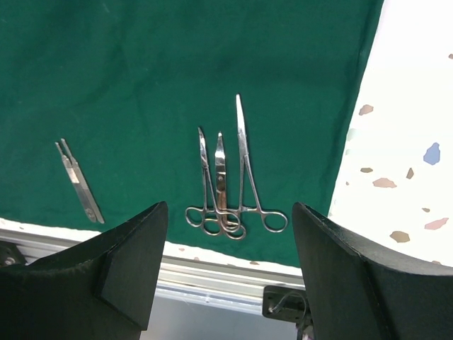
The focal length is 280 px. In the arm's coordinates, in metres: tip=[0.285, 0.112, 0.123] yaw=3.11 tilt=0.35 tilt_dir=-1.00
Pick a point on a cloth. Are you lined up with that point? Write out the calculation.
Cloth: pixel (118, 77)
Going straight down, the gripper lands at: (257, 125)
Error right in the image ≈ -0.121 m
Error up in the image ≈ 0.035 m
Image right, in the arm's axes = (cos(yaw), sin(yaw)) = (cos(3.11), sin(3.11)) = (-1.000, 0.032)
Image up, in the arm's axes = (-sin(yaw), cos(yaw)) = (-0.032, -1.000)
Move = error right · image right + error up · image up = -0.121 · (-1.000, 0.032) + 0.035 · (-0.032, -1.000) = (0.120, -0.039) m
Goal = tip + move = (0.285, 0.112) + (0.120, -0.039) = (0.405, 0.073) m
Distance to move = √(0.120² + (-0.039)²) = 0.126 m
Lined up (within 0.02 m)? 0.126 ≥ 0.02, so no
